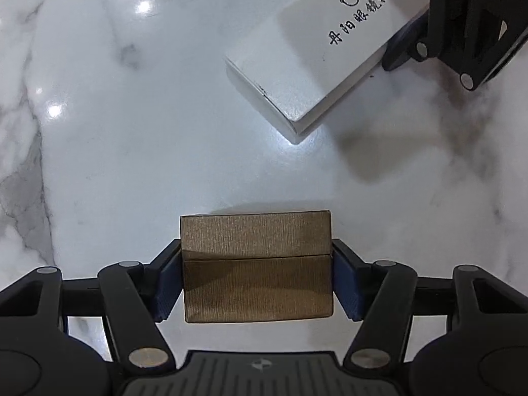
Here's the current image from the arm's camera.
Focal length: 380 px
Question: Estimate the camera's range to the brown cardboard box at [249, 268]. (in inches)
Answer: 4.8in

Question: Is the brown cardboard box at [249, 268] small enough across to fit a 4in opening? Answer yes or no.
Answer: yes

